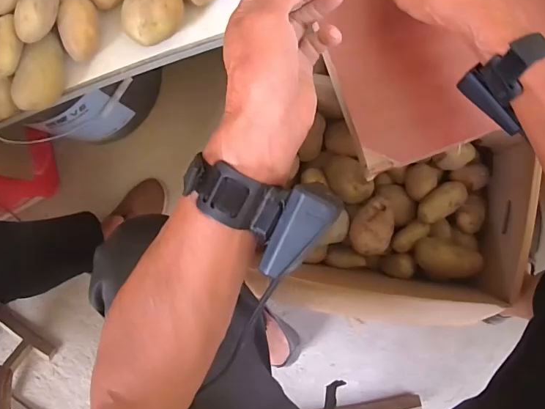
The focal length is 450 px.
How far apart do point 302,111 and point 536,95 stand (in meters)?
0.172

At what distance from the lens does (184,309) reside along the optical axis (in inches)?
12.05

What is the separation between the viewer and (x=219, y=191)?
11.26 inches

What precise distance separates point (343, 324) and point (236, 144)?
0.616 metres

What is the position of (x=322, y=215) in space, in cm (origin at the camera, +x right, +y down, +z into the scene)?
(3.2, 0.7, 29.0)

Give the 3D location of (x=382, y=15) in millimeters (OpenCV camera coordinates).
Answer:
(116, -200, 437)

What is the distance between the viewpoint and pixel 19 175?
73.7 centimetres

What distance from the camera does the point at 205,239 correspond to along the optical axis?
298 mm

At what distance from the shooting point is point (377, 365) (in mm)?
821

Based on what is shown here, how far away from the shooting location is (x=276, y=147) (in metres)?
0.292

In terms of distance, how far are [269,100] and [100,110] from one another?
19.32 inches

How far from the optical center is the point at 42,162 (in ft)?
2.648

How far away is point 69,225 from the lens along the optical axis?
77.1 cm

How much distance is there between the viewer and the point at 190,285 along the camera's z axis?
0.305 metres

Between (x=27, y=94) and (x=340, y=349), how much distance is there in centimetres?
68.3

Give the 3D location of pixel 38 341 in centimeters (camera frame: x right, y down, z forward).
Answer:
(-51.2, 31.4, 85.6)
